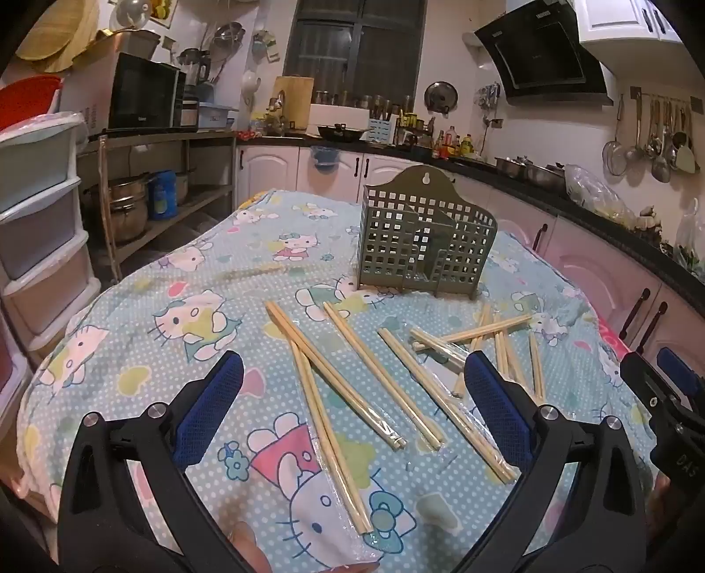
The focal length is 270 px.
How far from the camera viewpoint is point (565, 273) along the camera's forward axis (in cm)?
56.1

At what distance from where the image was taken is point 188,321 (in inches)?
9.18

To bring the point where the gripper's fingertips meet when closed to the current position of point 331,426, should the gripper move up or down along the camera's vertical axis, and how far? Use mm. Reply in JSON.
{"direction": "down", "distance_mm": 65}

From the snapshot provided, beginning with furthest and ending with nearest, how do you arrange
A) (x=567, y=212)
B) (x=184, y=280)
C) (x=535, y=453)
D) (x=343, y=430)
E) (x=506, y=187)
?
1. (x=506, y=187)
2. (x=567, y=212)
3. (x=184, y=280)
4. (x=343, y=430)
5. (x=535, y=453)

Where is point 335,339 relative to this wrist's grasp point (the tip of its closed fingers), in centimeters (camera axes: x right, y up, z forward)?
(-1.5, -2.0, 12.3)

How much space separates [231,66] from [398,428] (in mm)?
2231

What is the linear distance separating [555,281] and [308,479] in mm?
598

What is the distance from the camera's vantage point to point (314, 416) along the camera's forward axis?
17.5cm

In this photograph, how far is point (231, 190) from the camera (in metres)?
1.52

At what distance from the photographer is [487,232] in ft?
1.06

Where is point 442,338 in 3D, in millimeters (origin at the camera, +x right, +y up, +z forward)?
(93, -58, 263)

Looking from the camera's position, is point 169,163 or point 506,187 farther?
point 169,163

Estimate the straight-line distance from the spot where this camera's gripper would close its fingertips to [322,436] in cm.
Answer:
7.8

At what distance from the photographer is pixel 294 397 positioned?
0.19m

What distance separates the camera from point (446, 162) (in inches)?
51.77

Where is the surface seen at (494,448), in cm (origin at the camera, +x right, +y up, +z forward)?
(10.8, -12.6, 15.6)

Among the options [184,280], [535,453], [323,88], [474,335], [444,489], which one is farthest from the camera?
[323,88]

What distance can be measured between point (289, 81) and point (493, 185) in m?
1.78

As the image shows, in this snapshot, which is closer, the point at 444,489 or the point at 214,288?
the point at 444,489

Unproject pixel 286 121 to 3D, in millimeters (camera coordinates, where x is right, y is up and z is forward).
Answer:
(-509, 1232, 1799)

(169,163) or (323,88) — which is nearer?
(169,163)

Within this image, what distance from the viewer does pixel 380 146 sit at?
1647 mm

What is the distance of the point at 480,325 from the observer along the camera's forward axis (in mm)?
297

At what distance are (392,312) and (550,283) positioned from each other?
0.40m

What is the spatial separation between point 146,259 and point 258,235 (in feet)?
2.25

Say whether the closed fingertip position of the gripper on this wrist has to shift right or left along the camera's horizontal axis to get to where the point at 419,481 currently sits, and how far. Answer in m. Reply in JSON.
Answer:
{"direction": "right", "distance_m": 0.044}

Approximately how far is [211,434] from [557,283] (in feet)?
2.07
